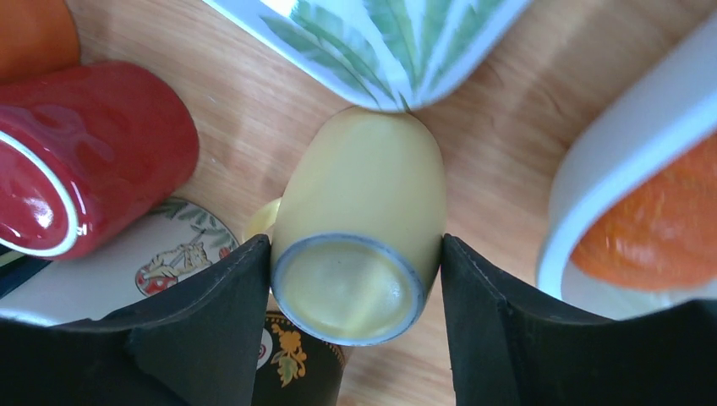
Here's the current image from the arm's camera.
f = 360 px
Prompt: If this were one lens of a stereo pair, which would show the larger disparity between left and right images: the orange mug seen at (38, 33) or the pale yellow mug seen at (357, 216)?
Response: the pale yellow mug

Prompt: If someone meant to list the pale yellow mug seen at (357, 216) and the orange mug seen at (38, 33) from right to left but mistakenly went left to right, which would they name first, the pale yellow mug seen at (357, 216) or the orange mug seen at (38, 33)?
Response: the orange mug

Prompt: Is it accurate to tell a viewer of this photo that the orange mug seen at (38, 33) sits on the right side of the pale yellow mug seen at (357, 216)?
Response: no

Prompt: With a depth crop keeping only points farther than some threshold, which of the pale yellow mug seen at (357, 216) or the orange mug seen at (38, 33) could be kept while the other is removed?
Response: the orange mug

